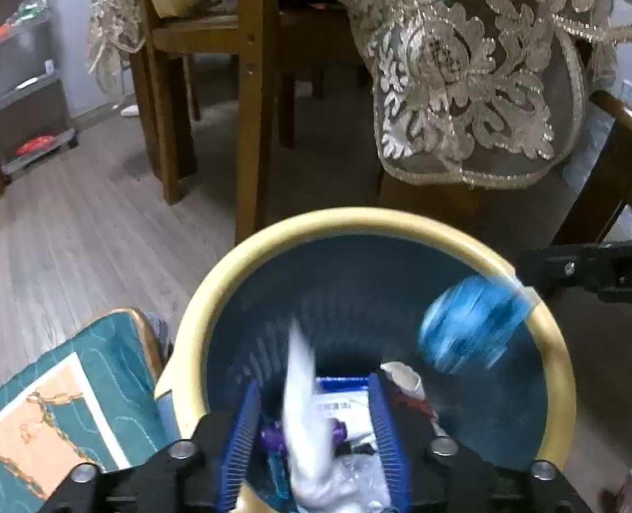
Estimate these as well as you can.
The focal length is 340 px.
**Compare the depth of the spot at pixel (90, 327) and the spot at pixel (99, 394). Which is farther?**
the spot at pixel (90, 327)

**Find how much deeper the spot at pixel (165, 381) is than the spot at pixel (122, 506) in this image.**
around 11.2 centimetres

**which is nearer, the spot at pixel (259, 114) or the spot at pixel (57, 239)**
the spot at pixel (259, 114)

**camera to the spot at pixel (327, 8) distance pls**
around 36.7 centimetres

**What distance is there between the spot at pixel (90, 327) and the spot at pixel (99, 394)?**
around 7.0 centimetres

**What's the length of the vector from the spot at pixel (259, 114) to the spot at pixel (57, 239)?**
around 60.7 centimetres

